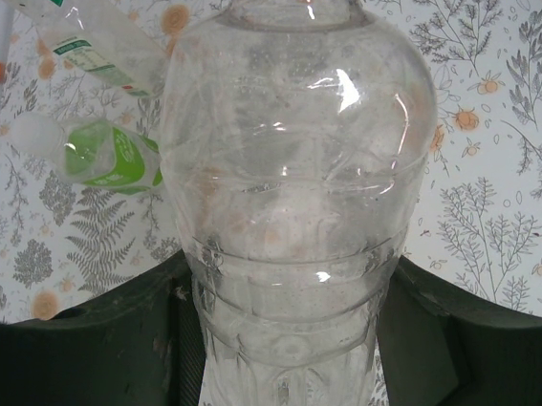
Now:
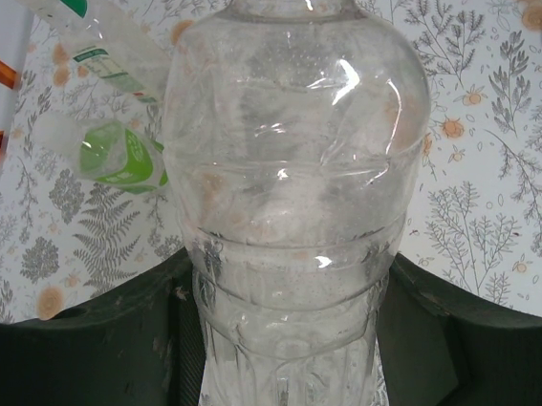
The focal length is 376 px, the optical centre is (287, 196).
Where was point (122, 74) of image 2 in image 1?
[109, 66]
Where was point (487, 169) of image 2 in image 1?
[505, 164]
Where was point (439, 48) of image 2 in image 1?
[451, 31]
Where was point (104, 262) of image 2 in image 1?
[99, 265]
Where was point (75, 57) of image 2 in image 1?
[55, 50]
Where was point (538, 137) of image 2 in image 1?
out of view
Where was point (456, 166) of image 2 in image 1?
[470, 161]
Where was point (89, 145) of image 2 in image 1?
[73, 147]
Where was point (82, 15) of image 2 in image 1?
[59, 3]
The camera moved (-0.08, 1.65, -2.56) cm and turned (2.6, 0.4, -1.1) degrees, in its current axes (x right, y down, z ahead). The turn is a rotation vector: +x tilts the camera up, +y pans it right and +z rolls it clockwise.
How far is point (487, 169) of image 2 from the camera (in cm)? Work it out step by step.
In image 1: (505, 164)
Lens distortion: small
Without the rotation = (505, 164) rotated by (-2.6, -0.4, 1.1) degrees = (501, 185)
Parallax in y = 185 - 169 = 16 px
Pixels from centre = 185 - 196 = -11 px
Depth = (focal length * move down - pixels from centre * move ahead) / parallax = (376 * 1.65 - (-11) * (-2.56)) / 16 = (620.4 - 28.16) / 16 = 592.24 / 16 = 37.0 cm
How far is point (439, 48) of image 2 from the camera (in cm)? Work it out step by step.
In image 1: (451, 31)
Lens distortion: small
Without the rotation = (451, 31) rotated by (-2.6, -0.4, 1.1) degrees = (448, 54)
Parallax in x = 448 - 439 = 9 px, too small to triangulate
Depth by eye ~ 39.9 cm
